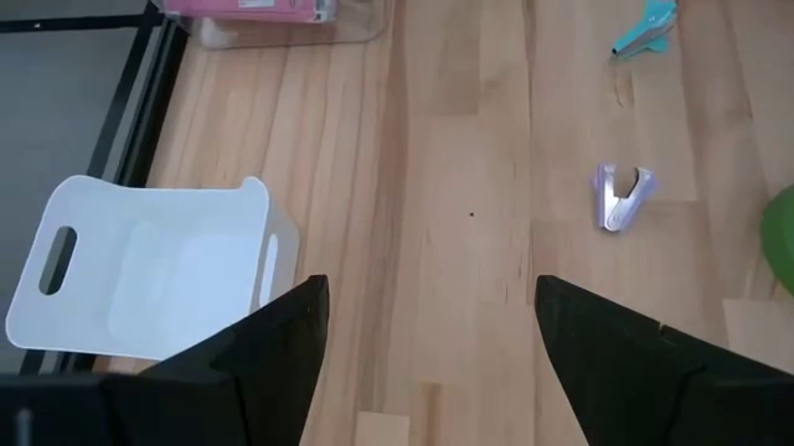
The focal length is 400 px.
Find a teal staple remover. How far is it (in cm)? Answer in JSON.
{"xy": [646, 37], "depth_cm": 36.0}
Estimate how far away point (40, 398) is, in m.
0.035
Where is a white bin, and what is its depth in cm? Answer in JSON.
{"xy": [186, 253], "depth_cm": 38.1}
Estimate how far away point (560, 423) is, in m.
0.293
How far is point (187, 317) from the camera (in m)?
0.363
